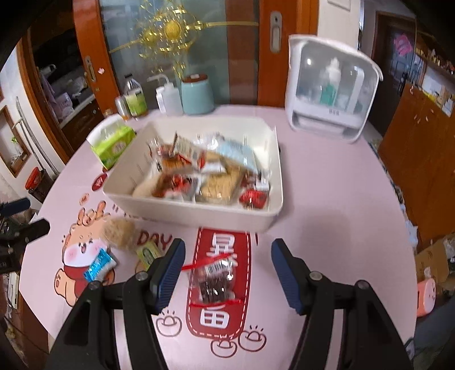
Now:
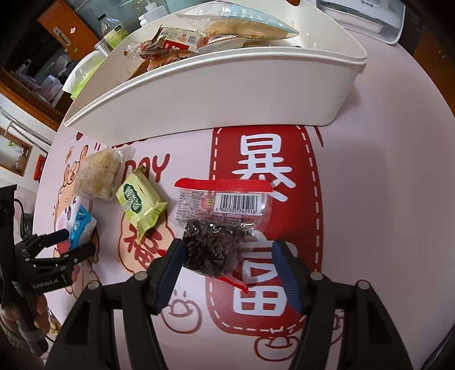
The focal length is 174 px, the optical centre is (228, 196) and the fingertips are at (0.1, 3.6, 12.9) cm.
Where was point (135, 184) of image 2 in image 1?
[151, 249]
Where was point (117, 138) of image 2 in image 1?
[136, 213]
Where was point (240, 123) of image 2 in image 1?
[214, 227]
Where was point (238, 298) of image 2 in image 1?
[203, 316]
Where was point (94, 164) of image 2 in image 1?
[121, 227]
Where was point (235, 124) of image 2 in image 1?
[211, 227]
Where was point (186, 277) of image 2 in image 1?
[175, 302]
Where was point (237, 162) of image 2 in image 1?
[209, 249]
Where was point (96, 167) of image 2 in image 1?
[123, 230]
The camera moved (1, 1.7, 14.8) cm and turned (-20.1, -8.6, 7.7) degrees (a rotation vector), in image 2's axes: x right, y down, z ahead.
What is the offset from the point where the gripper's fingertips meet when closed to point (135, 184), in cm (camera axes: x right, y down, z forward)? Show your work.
Same point in image 1: (151, 249)
Lens distortion: significant, but it mostly cancels in the depth
With the camera's turn undone = (151, 249) rotated by (20.1, 8.6, -7.7) degrees = (187, 193)
Disparity in x = 187 - 135 = 52 px
Pixels from centre = 187 - 228 = -41 px
Depth = (focal length × move right - pixels from centre × move ahead) / disparity = (174 × 1 - (-41) × 14.8) / 52 = (174 - (-606.8)) / 52 = 780.8 / 52 = 15.0 cm
Right of the camera ≈ -8.9 cm
Down from the camera ≈ -1.2 cm
Offset = (right, down, depth) - fingertips = (-8.9, -1.2, 15.0) - (0.1, 3.6, 12.9) = (-9.0, -4.8, 2.1) cm
Between the fingers? no
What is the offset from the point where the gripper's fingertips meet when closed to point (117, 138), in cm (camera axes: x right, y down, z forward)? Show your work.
Same point in image 1: (136, 213)
Lens distortion: too large to triangulate
Depth by eye ≈ 18.2 cm
Right of the camera ≈ -14.1 cm
Down from the camera ≈ -7.3 cm
Offset = (right, down, depth) - fingertips = (-14.1, -7.3, 18.2) - (0.1, 3.6, 12.9) = (-14.2, -10.9, 5.3) cm
Between the fingers? no
